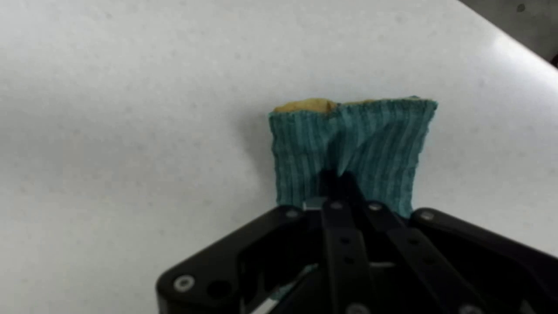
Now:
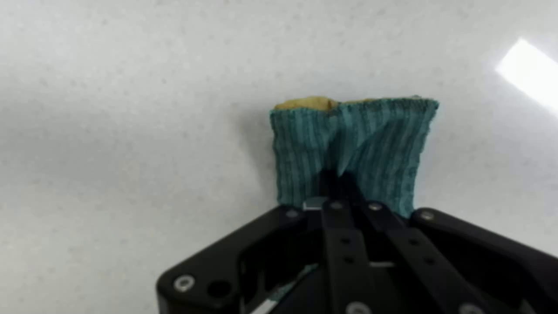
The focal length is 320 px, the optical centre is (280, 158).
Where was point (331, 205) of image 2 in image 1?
on the gripper
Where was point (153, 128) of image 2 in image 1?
[132, 228]
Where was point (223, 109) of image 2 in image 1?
[197, 207]
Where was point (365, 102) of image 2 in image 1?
moved
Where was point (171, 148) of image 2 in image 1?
[151, 246]
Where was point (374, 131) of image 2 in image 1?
moved
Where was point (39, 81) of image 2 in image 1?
[18, 190]
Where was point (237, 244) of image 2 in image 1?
on the gripper
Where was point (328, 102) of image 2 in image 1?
moved
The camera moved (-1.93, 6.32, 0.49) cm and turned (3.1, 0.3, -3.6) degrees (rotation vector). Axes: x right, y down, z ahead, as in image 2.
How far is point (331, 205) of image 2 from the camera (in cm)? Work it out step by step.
In image 1: it moves with the camera, so can't triangulate
Depth ≈ 12.8 cm
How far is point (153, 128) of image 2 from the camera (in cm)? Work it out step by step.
In image 1: (132, 228)
Lens distortion: small
With the camera's turn undone = (132, 228) rotated by (-3.1, -0.3, 3.6) degrees = (123, 237)
Shift in y = 237 - 128 = 109 px
Pixels from centre = 237 - 158 = 79 px
Depth = (focal length × move down - pixels from centre × move ahead) / shift = (320 × 6.32 - 79 × 0.49) / 109 = (2022.4 - 38.71) / 109 = 1983.69 / 109 = 18.2 cm
